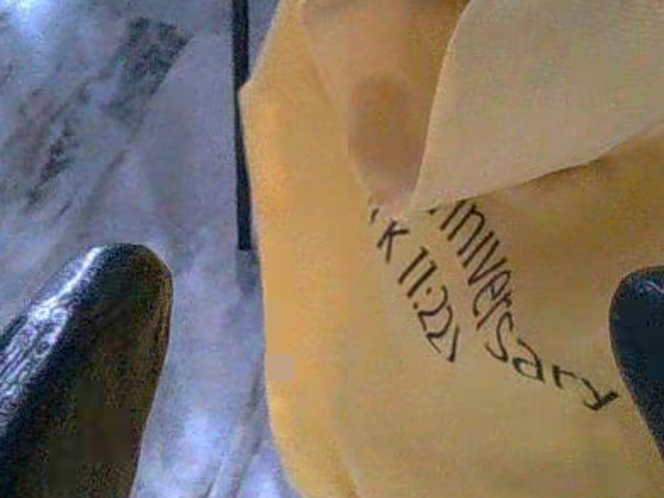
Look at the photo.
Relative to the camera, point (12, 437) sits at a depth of 6.3 cm.
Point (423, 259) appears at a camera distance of 23.1 cm.
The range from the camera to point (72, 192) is 89.7 cm.
